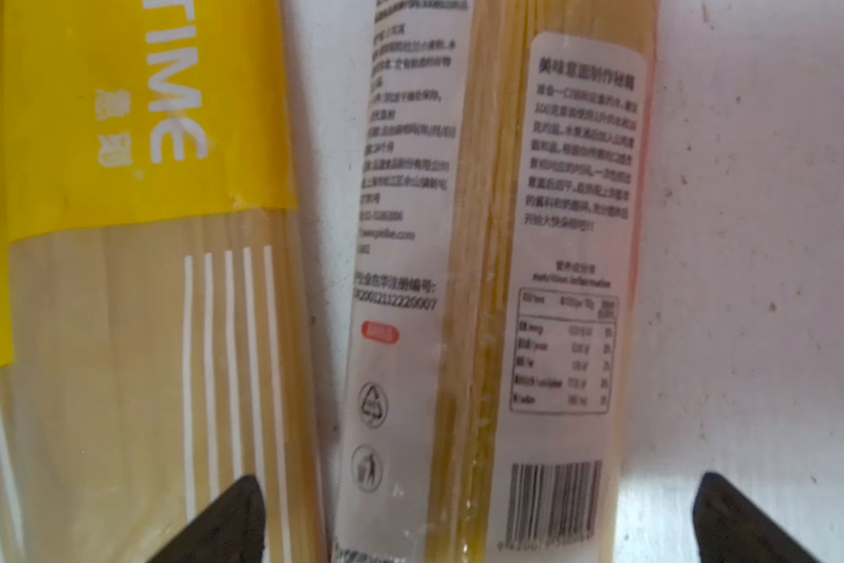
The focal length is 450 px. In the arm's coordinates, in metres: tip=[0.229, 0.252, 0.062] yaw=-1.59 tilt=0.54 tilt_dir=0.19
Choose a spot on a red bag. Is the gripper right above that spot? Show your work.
Red bag: at (502, 153)
Going straight down, the gripper lands at: (476, 459)
Error right in the image: about 0.008 m
Error up in the image: about 0.073 m
Image right, in the arm's axes = (cos(yaw), sin(yaw)) = (cos(-1.59), sin(-1.59)) = (-0.019, -1.000)
Image up, in the arm's axes = (-sin(yaw), cos(yaw)) = (1.000, -0.019)
Move = error right * image right + error up * image up = 0.008 * (-0.019, -1.000) + 0.073 * (1.000, -0.019) = (0.073, -0.009) m
Goal = tip + move = (0.229, 0.252) + (0.073, -0.009) = (0.302, 0.243) m
Distance to move = sqrt(0.073^2 + (-0.009)^2) = 0.074 m
Lined up (within 0.02 m)? 0.074 >= 0.02, so no
